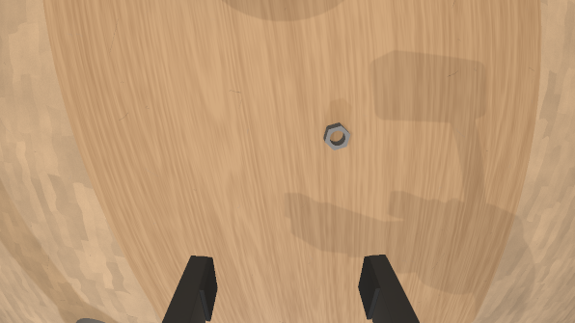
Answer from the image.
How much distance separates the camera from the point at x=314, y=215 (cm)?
approximately 19.5 cm

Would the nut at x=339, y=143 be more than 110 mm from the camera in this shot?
yes

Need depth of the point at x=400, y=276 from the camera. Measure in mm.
approximately 224 mm

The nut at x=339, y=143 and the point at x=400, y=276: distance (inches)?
approximately 5.2 in

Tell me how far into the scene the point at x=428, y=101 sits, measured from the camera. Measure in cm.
approximately 16.6 cm

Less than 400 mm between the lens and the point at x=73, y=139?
yes

